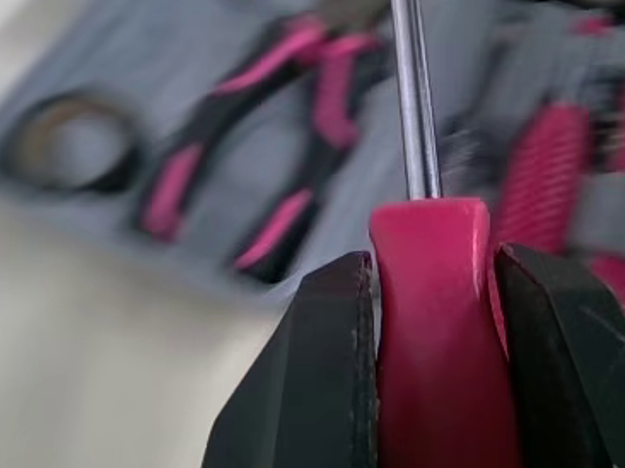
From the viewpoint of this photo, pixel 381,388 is 0.08 m away.
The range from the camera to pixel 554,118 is 0.21 m.
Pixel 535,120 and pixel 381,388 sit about 0.16 m from each other.
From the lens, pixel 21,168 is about 0.21 m away.
